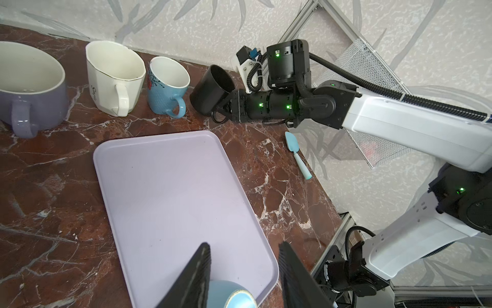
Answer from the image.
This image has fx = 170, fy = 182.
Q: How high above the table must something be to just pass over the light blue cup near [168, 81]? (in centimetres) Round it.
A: 10 cm
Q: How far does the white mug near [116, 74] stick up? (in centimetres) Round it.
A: 11 cm
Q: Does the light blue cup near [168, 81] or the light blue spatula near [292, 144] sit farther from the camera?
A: the light blue spatula
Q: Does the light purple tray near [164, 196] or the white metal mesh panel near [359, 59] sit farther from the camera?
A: the white metal mesh panel
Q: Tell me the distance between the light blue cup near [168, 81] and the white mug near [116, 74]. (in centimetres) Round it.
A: 10 cm
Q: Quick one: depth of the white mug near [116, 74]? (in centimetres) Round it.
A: 33 cm
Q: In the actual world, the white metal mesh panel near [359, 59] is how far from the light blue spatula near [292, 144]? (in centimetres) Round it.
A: 35 cm
